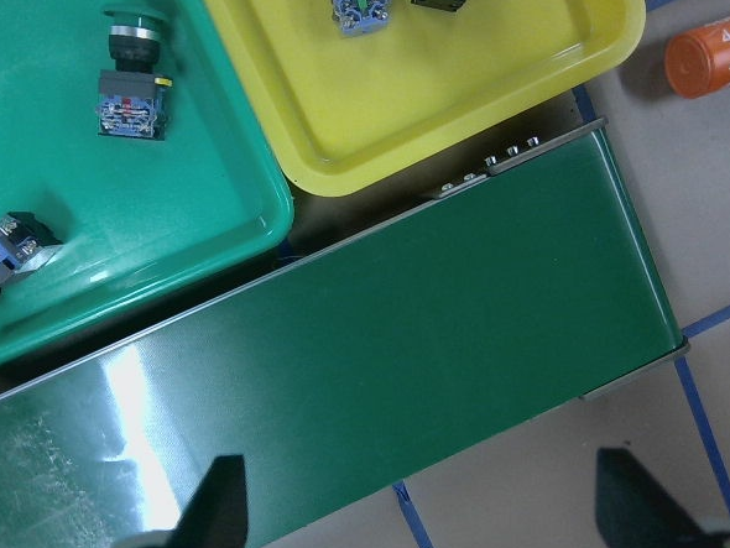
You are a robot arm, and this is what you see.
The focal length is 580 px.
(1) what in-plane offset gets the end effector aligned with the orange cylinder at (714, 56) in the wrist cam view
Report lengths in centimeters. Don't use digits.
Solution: right: twenty-one centimetres / up: sixteen centimetres
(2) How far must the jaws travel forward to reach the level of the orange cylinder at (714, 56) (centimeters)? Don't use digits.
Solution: twenty-three centimetres
